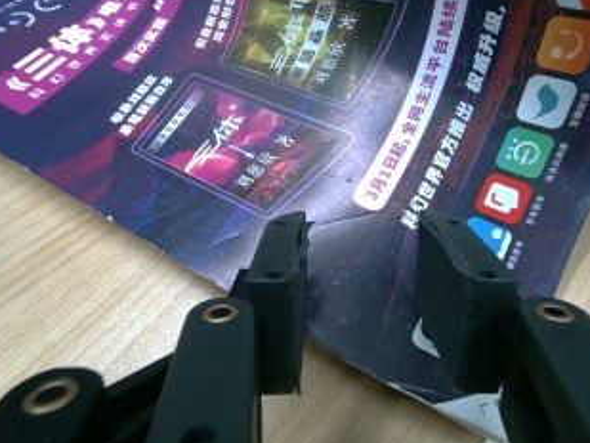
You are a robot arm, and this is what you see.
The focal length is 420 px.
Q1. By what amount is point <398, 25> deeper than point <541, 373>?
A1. 7.7 centimetres

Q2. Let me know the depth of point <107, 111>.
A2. 14.8 centimetres

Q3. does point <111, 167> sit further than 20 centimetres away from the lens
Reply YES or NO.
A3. NO

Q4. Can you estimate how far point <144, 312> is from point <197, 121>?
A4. 6.3 centimetres

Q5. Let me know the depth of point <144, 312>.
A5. 11.9 centimetres

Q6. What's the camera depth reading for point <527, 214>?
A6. 9.9 centimetres

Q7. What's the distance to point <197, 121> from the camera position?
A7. 14.0 centimetres

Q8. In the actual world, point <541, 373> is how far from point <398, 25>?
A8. 11.4 centimetres

